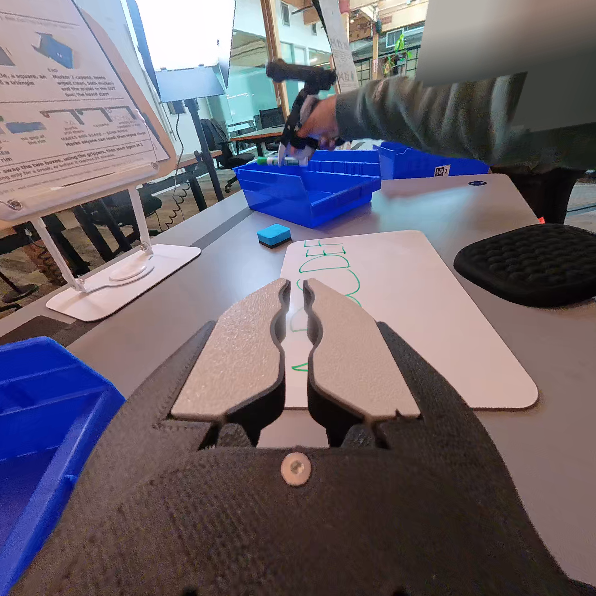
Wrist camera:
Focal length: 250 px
The straight-line distance between the spot at pixel 99,274 and the grey-green sleeve @ 419,109 is 60.5 centimeters.
Seen from the camera, the spot at pixel 147,49 lies at a depth of 53.5 centimeters.
Between the whiteboard @ 403,306 and the white stand @ 125,277, the one that comes first in depth is the whiteboard.
